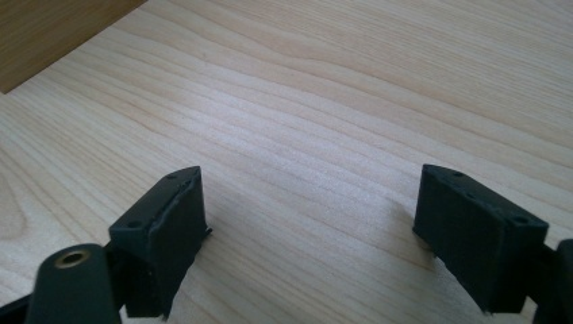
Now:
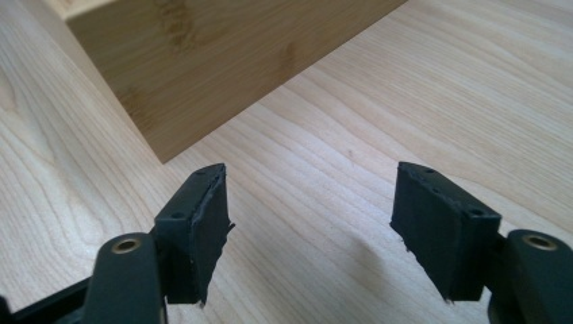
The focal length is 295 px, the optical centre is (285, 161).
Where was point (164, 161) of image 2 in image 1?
[6, 91]
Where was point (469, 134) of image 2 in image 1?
[318, 23]
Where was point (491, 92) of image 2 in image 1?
out of view
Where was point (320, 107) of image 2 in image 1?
[177, 22]
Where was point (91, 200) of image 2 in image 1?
out of view
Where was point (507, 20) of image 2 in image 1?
out of view
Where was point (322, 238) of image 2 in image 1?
[176, 128]
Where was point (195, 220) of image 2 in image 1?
on the gripper
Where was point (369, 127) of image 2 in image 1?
[225, 32]
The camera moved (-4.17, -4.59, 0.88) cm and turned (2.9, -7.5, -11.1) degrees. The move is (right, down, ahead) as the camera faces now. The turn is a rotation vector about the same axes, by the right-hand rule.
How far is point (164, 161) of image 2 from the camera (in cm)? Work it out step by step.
Same point in image 1: (6, 91)
Lens distortion: small
Without the rotation = (6, 91) rotated by (-2.9, 7.5, 11.1) degrees = (89, 70)
Shift in y = 70 - 161 = -91 px
Pixels from centre = 70 - 161 = -91 px
Depth = (focal length * move down - pixels from centre * move ahead) / shift = (295 * (-4.59) - (-91) * 0.88) / (-91) = (-1354.05 - (-80.08)) / (-91) = -1273.97 / (-91) = 14.0 cm
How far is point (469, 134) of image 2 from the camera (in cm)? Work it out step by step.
Same point in image 1: (318, 23)
Lens distortion: small
Without the rotation = (318, 23) rotated by (-2.9, 7.5, 11.1) degrees = (382, 50)
Shift in x = 382 - 469 = -87 px
Pixels from centre = 382 - 285 = 97 px
Depth = (focal length * move right - pixels from centre * move ahead) / shift = (295 * (-4.17) - 97 * 0.88) / (-87) = (-1230.15 - 85.36) / (-87) = -1315.51 / (-87) = 15.1 cm
